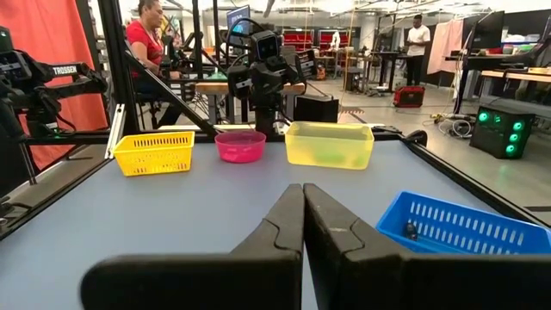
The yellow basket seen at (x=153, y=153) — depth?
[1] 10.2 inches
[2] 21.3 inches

[2]

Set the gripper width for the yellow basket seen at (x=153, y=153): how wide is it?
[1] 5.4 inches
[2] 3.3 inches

[1]

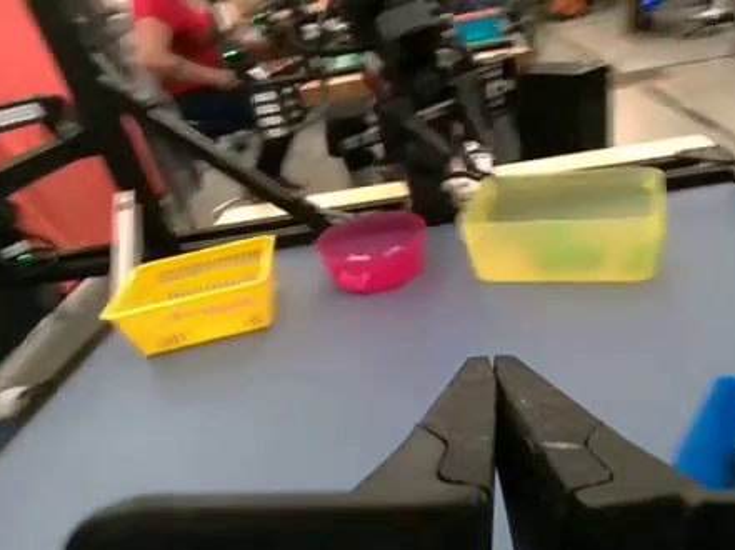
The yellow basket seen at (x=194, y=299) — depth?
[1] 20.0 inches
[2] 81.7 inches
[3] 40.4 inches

[1]

